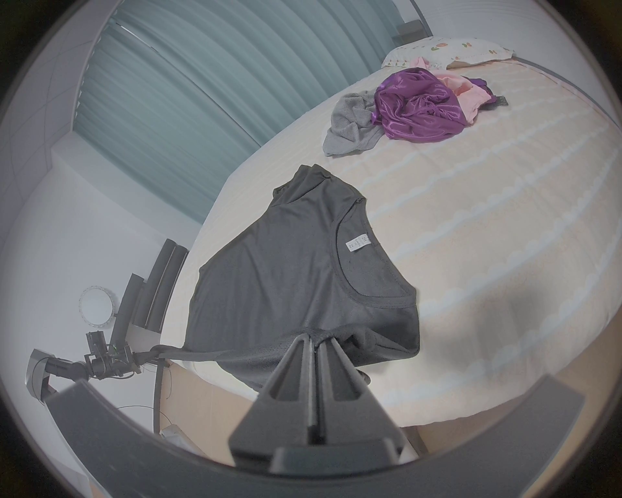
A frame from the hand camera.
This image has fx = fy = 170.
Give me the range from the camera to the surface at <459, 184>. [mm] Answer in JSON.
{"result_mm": 179}
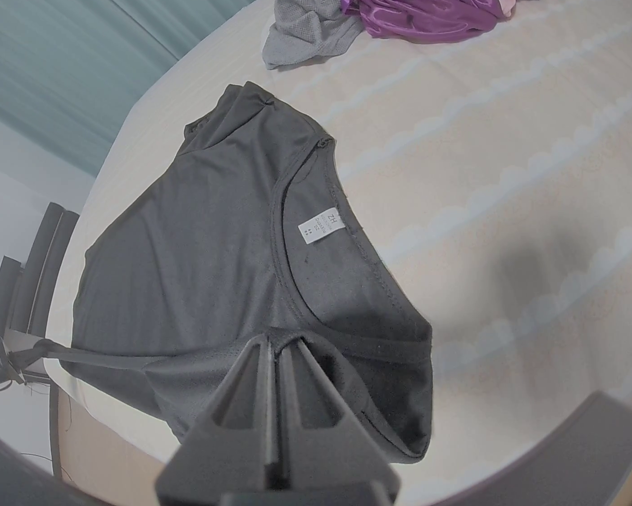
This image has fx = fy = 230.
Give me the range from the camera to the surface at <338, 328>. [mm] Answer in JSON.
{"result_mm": 153}
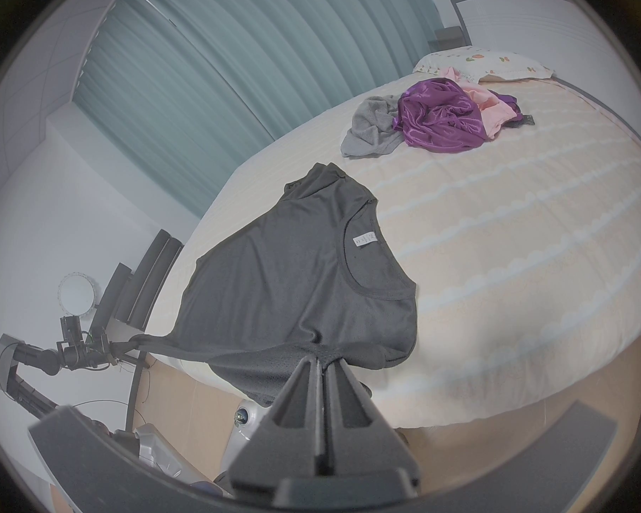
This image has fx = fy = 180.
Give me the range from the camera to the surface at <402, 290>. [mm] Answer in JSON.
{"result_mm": 199}
